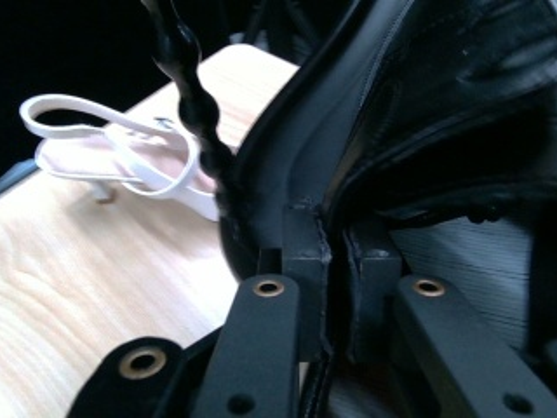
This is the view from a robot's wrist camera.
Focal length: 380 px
farther from camera: pixel 26,307 or the black leather shoe located at 493,112? Return JSON.
Answer:
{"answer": "pixel 26,307"}
Work out which of pixel 552,162 and pixel 47,316 is closer to the camera. Return JSON.
Answer:
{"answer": "pixel 552,162"}
whats closer to the camera pixel 223,194 or pixel 86,277
Return JSON.
Answer:
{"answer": "pixel 223,194"}
What's the range from the camera to pixel 159,178? Give it in centimetres. Return JSON.
Answer:
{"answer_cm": 29.0}
In the actual world, the black leather shoe located at 493,112 is how far from pixel 159,178? Give it in centimetres. Return JSON.
Answer:
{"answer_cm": 25.6}
How far is pixel 152,324 from me, looking through this camera? Give it in centimetres. Return JSON.
Answer:
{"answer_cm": 28.8}
Measure the straight-line distance from pixel 86,277 to pixel 26,307. Give it in centimetres. Return JSON.
Answer:
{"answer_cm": 4.8}
